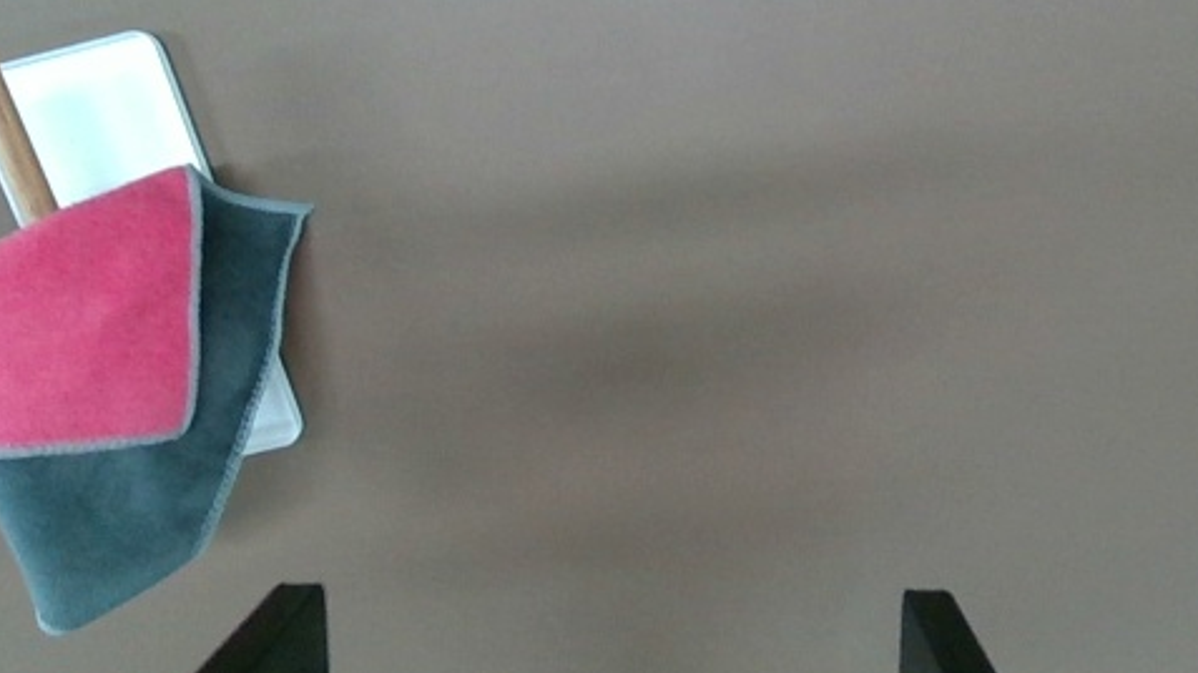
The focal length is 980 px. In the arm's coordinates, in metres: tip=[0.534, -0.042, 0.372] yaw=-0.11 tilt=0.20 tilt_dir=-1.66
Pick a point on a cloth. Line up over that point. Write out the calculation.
Cloth: at (71, 342)
Going straight down, the gripper lands at: (657, 154)
Gap right in the picture ≈ -0.263 m
Gap up in the picture ≈ -0.056 m
Picture right, in the arm's axes = (cos(yaw), sin(yaw)) = (cos(-0.11), sin(-0.11)) = (0.994, -0.110)
Picture up, in the arm's axes = (-sin(yaw), cos(yaw)) = (0.110, 0.994)
Move = gap right · picture right + gap up · picture up = -0.263 · (0.994, -0.110) + (-0.056) · (0.110, 0.994) = (-0.268, -0.027) m
New position = tip + move = (0.534, -0.042) + (-0.268, -0.027) = (0.266, -0.069) m
Length of the move = √((-0.268)² + (-0.027)²) = 0.269 m
Lined up before the move (within 0.02 m)? 0.269 ≥ 0.02, so no
